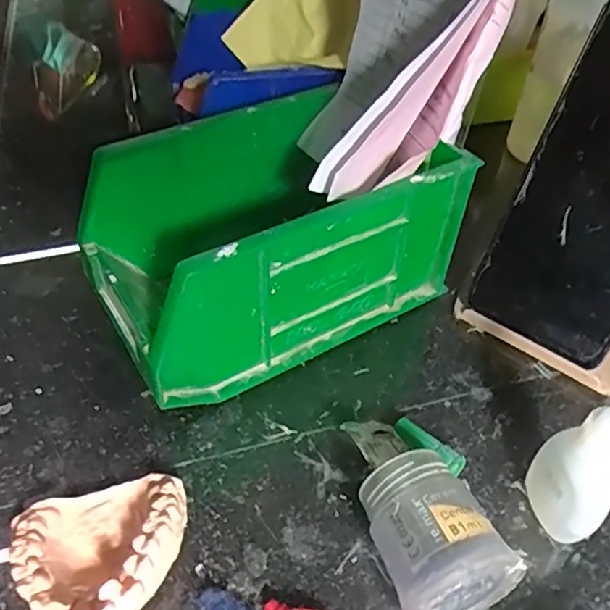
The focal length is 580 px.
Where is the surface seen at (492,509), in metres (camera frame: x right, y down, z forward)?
(0.080, 0.087, 0.247)

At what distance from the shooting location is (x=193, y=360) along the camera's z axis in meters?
0.256

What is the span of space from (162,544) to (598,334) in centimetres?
21.5

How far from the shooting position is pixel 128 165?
10.93 inches

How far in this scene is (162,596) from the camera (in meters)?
0.219

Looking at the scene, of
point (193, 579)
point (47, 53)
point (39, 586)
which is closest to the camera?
point (39, 586)

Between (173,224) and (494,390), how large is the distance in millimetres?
188

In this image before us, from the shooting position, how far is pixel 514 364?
11.85 inches

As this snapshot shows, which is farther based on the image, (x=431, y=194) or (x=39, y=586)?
(x=431, y=194)

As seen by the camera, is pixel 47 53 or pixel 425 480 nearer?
pixel 425 480

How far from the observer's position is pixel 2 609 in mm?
214

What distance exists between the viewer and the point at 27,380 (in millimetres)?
286

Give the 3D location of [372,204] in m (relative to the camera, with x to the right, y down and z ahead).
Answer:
(0.029, -0.044, 0.254)

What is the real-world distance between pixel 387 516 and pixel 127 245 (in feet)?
0.625

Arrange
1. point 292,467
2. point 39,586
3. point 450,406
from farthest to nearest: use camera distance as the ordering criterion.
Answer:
point 450,406, point 292,467, point 39,586

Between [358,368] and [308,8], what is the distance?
0.244 metres

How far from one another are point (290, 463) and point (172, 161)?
0.157m

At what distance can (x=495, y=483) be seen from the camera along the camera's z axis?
0.835 ft

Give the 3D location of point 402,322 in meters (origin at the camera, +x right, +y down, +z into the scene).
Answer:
(0.053, 0.010, 0.317)

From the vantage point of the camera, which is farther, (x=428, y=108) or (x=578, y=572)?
(x=428, y=108)

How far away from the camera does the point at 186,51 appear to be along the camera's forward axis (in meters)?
0.388

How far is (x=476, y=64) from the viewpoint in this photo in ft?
0.746

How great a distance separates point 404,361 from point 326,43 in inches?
8.68
